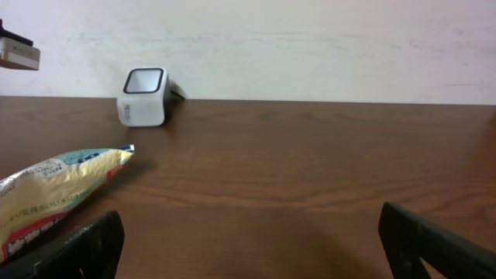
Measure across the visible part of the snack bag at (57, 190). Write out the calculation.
True span ≈ 5.9 cm
Edge pixels: (38, 164), (70, 209)
Span in pixels = sqrt((70 - 38)^2 + (209 - 164)^2) = 55 px
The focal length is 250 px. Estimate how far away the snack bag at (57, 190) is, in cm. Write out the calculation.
Distance from the camera = focal length * true span / span in pixels = 250 * 5.9 / 55 = 26.8 cm
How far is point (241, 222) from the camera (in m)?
0.296
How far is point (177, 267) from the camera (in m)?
0.248
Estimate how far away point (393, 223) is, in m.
0.087
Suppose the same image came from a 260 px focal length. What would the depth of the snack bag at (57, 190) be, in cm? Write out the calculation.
Distance from the camera = focal length * true span / span in pixels = 260 * 5.9 / 55 = 27.9 cm
